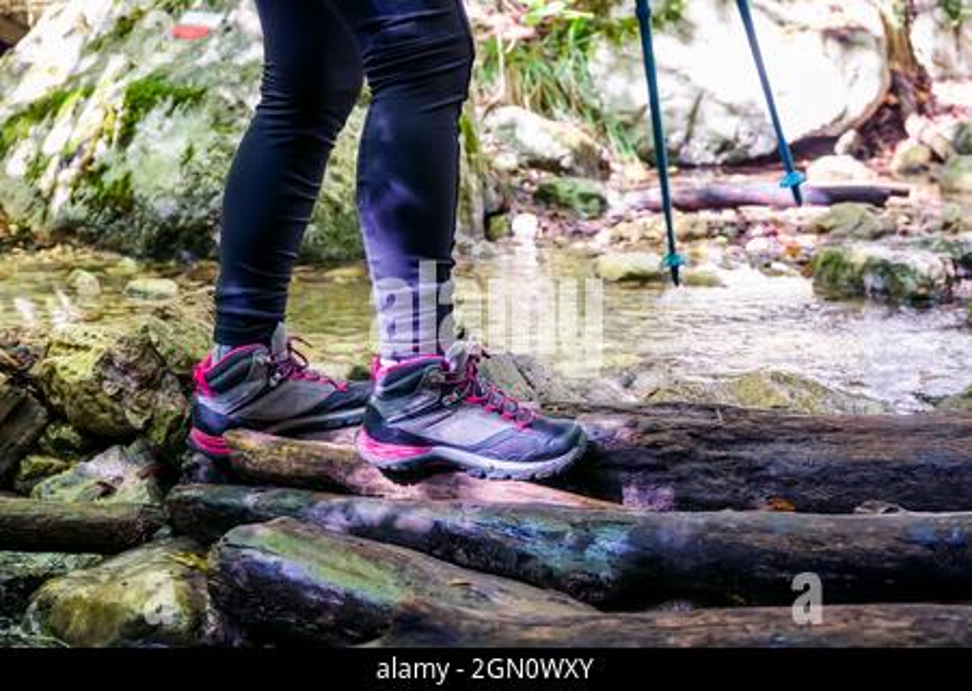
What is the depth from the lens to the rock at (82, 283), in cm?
525.4
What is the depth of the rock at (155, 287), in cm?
509.4
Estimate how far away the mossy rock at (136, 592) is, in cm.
182.8
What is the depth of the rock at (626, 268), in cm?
599.2
